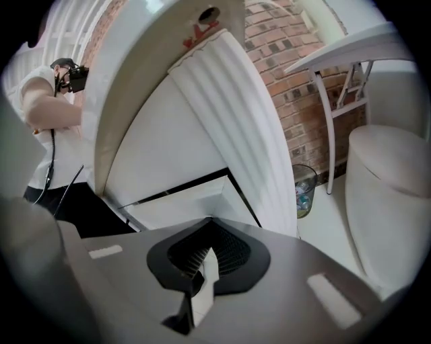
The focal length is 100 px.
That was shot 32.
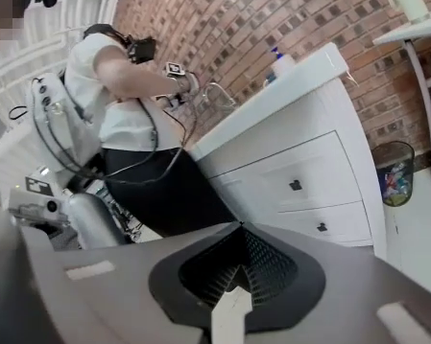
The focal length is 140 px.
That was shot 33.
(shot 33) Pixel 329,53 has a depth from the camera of 13.0cm.
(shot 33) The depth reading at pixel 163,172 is 45.2cm.
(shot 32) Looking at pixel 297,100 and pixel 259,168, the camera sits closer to pixel 259,168.
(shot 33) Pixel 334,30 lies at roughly 30.5cm from the camera.
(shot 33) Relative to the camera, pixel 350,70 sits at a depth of 37.2cm.
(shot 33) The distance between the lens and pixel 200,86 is 93.0cm.
